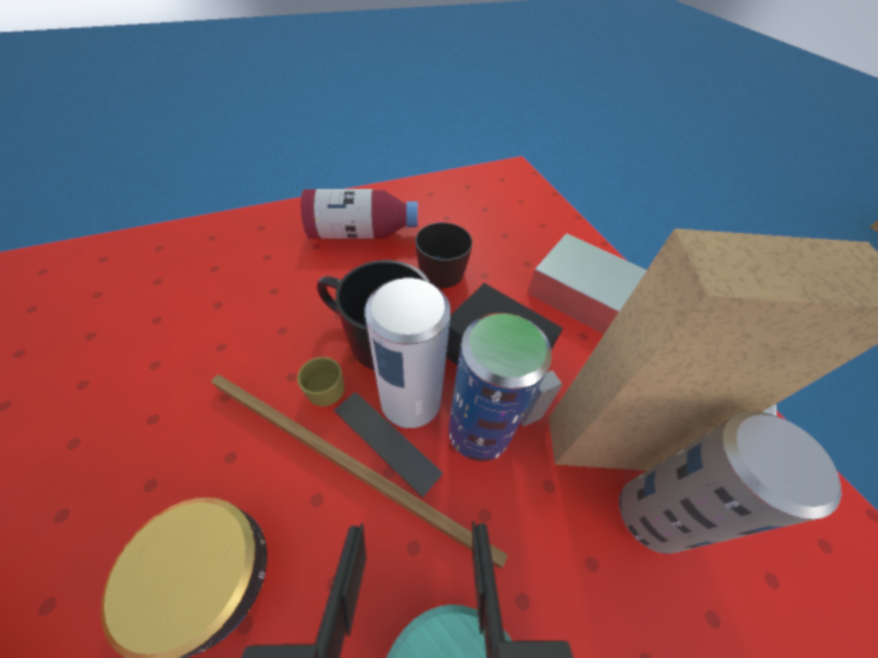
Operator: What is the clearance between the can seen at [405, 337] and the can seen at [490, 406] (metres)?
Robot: 0.012 m
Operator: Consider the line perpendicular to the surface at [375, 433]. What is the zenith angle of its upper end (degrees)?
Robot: 0 degrees
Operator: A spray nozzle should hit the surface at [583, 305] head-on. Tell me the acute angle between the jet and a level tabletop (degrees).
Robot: 0 degrees
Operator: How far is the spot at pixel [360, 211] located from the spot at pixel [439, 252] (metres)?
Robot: 0.102 m
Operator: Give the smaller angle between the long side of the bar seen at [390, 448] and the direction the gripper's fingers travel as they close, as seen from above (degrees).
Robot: 42 degrees
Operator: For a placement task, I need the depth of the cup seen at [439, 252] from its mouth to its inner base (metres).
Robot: 0.044 m
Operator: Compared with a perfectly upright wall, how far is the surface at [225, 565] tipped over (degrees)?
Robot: 90 degrees
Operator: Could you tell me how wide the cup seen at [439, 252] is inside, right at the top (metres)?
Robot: 0.059 m
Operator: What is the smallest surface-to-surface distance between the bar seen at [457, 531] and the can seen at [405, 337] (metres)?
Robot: 0.043 m
